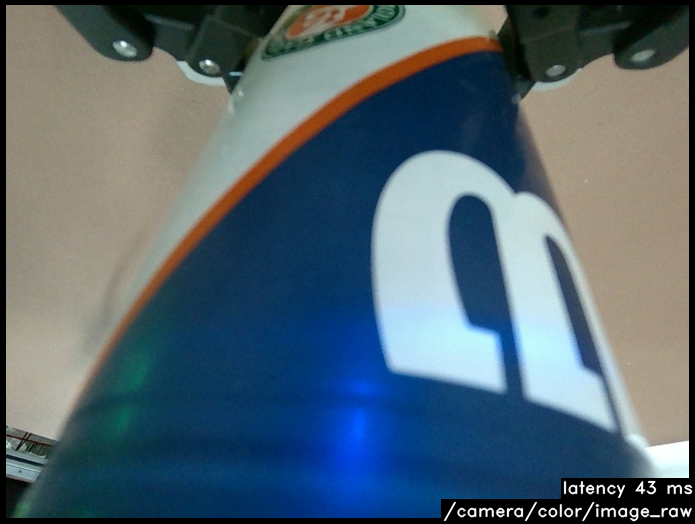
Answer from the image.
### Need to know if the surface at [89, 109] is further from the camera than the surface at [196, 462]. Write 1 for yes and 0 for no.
1

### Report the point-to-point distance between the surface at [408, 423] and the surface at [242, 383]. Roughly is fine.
Somewhere around 1 inch.

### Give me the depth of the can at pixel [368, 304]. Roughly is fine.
The camera is 2 inches from the can at pixel [368, 304].

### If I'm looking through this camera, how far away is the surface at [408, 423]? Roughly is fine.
The depth is 2 inches.

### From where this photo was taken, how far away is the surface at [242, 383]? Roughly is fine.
Roughly 2 inches.

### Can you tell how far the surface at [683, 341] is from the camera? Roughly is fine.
13 inches.

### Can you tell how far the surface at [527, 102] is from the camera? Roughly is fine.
Looks like 8 inches.

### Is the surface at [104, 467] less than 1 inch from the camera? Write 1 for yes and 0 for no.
0

